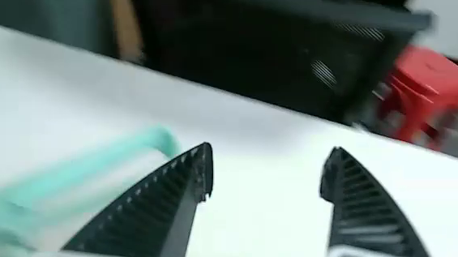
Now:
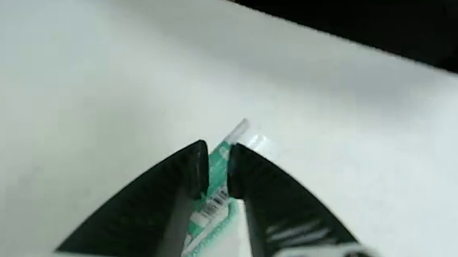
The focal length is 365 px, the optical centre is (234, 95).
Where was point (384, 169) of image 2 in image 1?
[268, 192]
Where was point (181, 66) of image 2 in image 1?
[85, 115]
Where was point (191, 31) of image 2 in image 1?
[97, 88]
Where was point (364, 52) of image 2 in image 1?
[248, 106]
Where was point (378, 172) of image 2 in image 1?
[262, 194]
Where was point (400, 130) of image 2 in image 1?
[279, 162]
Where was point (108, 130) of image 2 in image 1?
[0, 170]
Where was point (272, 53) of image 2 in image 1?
[171, 106]
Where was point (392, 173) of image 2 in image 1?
[274, 194]
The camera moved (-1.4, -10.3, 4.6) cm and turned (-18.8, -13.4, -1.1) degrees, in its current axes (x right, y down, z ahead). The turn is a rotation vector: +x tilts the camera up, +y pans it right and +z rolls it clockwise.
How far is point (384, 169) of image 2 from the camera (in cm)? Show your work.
Same point in image 1: (268, 192)
Lens distortion: small
With the camera's turn undone = (268, 192) rotated by (18.8, 13.4, 1.1) degrees = (355, 73)
Disparity in y = 73 - 169 = -96 px
Pixels from centre = 73 - 95 = -22 px
Depth = (focal length × move down - pixels from centre × move ahead) / disparity = (365 × (-10.3) - (-22) × 4.6) / (-96) = (-3759.5 - (-101.2)) / (-96) = -3658.3 / (-96) = 38.1 cm
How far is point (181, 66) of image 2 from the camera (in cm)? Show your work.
Same point in image 1: (85, 115)
Lens distortion: small
With the camera's turn undone = (85, 115) rotated by (18.8, 13.4, 1.1) degrees = (175, -7)
Disparity in y = -7 - 66 = -73 px
Pixels from centre = -7 - 95 = -102 px
Depth = (focal length × move down - pixels from centre × move ahead) / disparity = (365 × (-10.3) - (-102) × 4.6) / (-73) = (-3759.5 - (-469.2)) / (-73) = -3290.3 / (-73) = 45.1 cm
